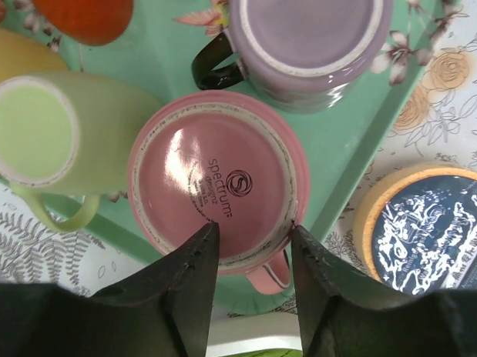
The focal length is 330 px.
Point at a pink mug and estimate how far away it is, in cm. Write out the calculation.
Pixel: (216, 185)
Edge pixels: (132, 150), (305, 213)
Span in the image = sqrt((305 - 132)^2 + (213 - 150)^2) = 184 px
Actual span: about 8.1 cm
Distance = focal length * actual span / span in the image = 330 * 8.1 / 184 = 14.5 cm
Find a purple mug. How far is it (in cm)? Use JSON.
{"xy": [308, 38], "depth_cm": 16.5}
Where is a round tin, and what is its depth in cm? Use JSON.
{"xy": [443, 231], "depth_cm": 21.8}
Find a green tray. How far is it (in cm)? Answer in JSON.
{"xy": [347, 131], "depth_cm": 25.0}
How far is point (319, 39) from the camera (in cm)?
16.4
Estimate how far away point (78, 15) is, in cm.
22.4
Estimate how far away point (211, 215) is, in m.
0.147
